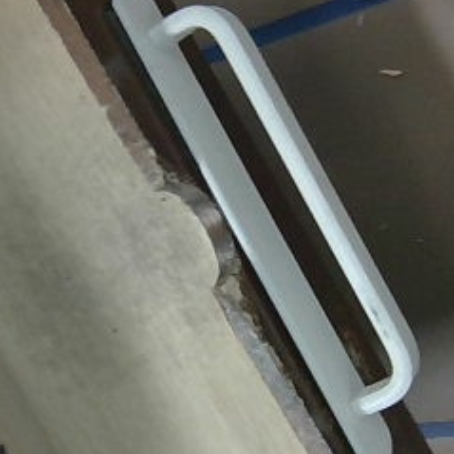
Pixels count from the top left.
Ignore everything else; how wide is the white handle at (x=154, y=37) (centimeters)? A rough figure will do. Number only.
4
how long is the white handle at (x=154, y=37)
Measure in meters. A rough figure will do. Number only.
0.16
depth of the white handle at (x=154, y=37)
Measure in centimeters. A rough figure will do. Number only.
33
